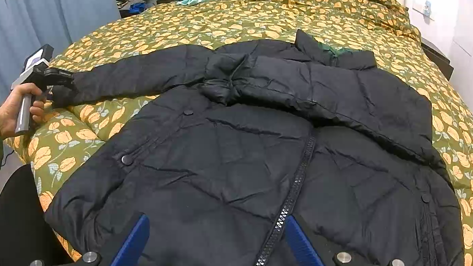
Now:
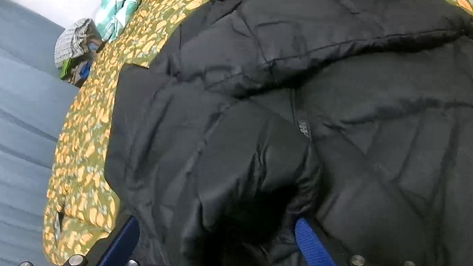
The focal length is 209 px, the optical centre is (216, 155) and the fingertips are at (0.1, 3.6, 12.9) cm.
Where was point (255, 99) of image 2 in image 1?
[291, 115]
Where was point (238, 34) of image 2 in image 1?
[302, 77]
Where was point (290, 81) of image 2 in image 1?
[315, 120]
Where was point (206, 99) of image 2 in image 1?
[264, 94]
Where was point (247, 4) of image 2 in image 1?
[315, 66]
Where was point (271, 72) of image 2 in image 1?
[310, 107]
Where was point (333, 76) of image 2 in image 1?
[341, 131]
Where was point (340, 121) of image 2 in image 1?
[335, 150]
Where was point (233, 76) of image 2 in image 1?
[287, 94]
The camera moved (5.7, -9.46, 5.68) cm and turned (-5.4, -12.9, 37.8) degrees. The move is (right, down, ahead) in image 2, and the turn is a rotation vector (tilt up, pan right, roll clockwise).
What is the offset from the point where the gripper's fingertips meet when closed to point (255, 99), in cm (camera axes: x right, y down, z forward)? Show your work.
In image 1: (291, 115)
Lens distortion: too large to triangulate
Depth ≈ 17.2 cm
Right of the camera ≈ 3.3 cm
Down from the camera ≈ -4.8 cm
From the fingertips = (right, down, depth) - fingertips = (3.3, -4.8, 17.2) - (0.1, 3.6, 12.9) = (3.2, -8.4, 4.3) cm
If I closed now, would that point be between the fingertips? no
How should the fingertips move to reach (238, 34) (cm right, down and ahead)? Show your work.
In image 1: (302, 77)
Lens distortion: too large to triangulate
Depth ≈ 17.5 cm
Right of the camera ≈ 2.1 cm
Down from the camera ≈ -11.6 cm
From the fingertips = (right, down, depth) - fingertips = (2.1, -11.6, 17.5) - (0.1, 3.6, 12.9) = (2.0, -15.2, 4.6) cm
If I closed now, would that point be between the fingertips? no
